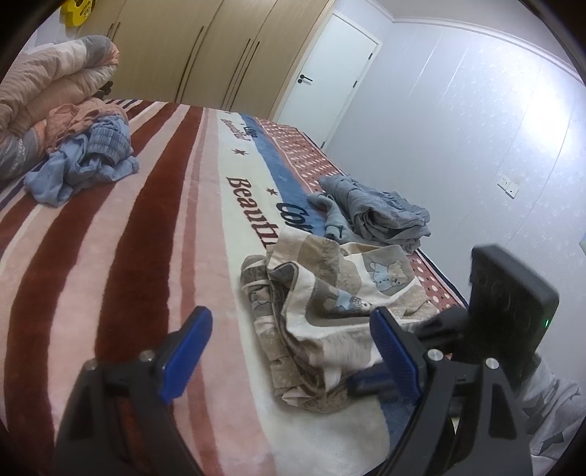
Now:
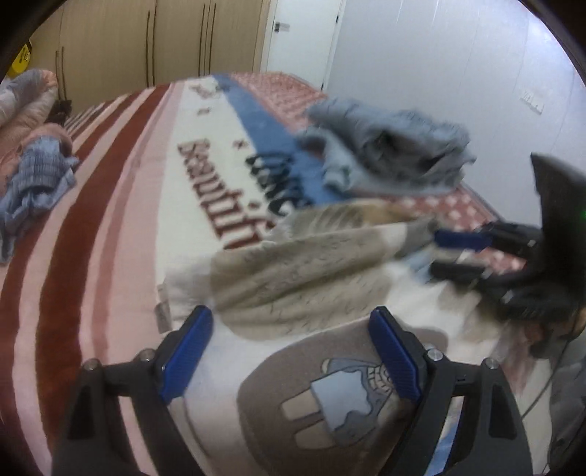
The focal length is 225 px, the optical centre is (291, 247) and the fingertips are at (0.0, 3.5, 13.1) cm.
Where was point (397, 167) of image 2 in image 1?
[373, 232]
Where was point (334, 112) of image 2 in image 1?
[340, 188]
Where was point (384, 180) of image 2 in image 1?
[363, 238]
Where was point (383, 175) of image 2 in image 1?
[363, 236]
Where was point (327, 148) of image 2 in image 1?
[331, 212]
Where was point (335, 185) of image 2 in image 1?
[333, 235]
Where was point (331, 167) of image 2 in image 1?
[332, 224]
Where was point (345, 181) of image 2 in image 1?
[339, 234]
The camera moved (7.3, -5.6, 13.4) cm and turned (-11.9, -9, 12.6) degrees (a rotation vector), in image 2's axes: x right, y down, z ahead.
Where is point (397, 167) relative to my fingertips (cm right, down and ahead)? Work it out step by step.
Same point in image 1: (373, 232)
Lens distortion: too large to triangulate
Depth by eye ≈ 24.1 cm
Right of the camera ≈ 13.0 cm
Down from the camera ≈ -9.8 cm
From the fingertips = (right, down, depth) - fingertips = (13.0, -9.8, 24.1) - (0.0, 3.5, 13.1) = (13.0, -13.3, 11.0) cm
Between the fingers? no
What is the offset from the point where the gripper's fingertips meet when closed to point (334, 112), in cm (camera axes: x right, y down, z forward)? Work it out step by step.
Same point in image 1: (340, 188)
Lens distortion: too large to triangulate
Depth by eye ≈ 25.7 cm
Right of the camera ≈ 5.7 cm
Down from the camera ≈ -18.1 cm
From the fingertips = (right, down, depth) - fingertips = (5.7, -18.1, 25.7) - (0.0, 3.5, 13.1) = (5.7, -21.6, 12.6) cm
Between the fingers? no
